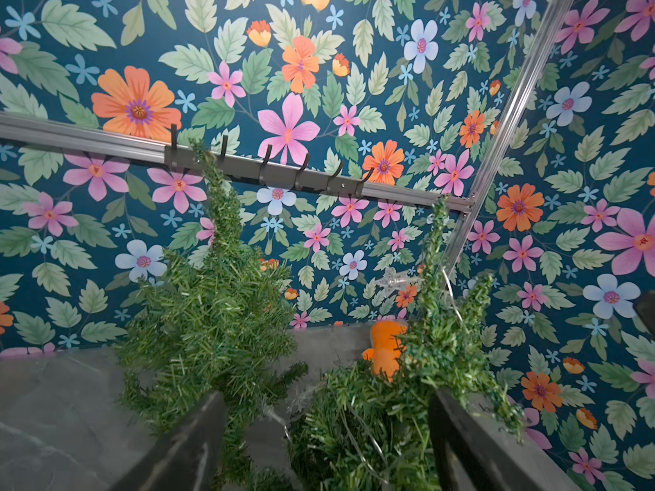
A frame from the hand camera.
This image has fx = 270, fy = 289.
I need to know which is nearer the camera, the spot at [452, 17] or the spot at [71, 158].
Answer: spot at [71, 158]
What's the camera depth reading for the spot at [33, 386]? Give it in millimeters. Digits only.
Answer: 471
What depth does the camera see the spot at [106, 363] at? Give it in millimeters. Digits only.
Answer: 540
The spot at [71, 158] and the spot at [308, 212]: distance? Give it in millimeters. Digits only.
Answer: 423
